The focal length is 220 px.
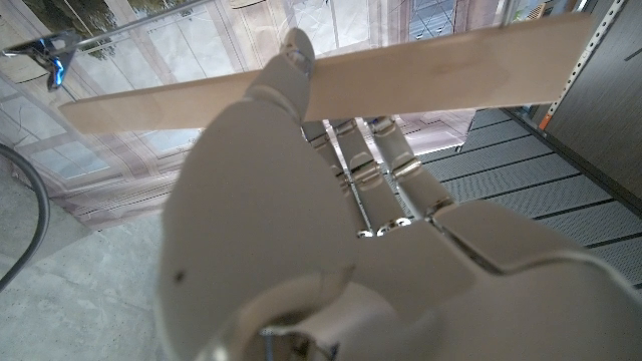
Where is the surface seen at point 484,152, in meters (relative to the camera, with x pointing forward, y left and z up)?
(1.685, -1.268, 0.232)

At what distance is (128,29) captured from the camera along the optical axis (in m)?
0.507

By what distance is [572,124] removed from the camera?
4.708 ft

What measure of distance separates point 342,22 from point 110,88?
61.9 centimetres

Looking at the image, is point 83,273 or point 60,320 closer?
point 60,320

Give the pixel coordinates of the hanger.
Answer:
[441,61]

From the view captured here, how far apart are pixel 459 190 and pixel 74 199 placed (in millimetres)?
2022

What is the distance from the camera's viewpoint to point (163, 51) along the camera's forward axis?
54.2 cm

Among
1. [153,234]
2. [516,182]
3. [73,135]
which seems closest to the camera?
[73,135]

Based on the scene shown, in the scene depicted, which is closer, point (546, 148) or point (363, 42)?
point (363, 42)

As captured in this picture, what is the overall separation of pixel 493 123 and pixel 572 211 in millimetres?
805

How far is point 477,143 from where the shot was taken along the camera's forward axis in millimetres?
1750

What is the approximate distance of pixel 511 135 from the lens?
1720mm

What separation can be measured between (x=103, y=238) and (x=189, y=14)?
1.025 m

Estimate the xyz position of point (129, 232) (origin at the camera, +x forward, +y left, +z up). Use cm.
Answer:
(114.7, 95.8, -21.7)

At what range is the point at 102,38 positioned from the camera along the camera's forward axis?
51.2 centimetres

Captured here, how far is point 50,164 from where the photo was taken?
72.5 centimetres

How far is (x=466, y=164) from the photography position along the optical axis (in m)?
1.652
